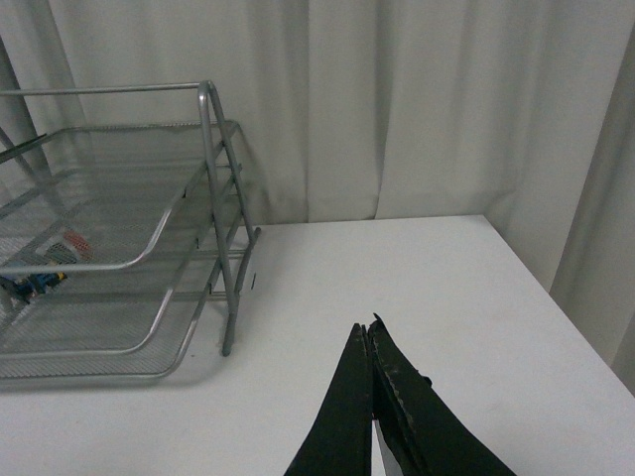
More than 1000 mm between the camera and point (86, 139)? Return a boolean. False
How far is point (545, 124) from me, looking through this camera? Approximately 564 mm.
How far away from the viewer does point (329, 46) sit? Approximately 518 mm.
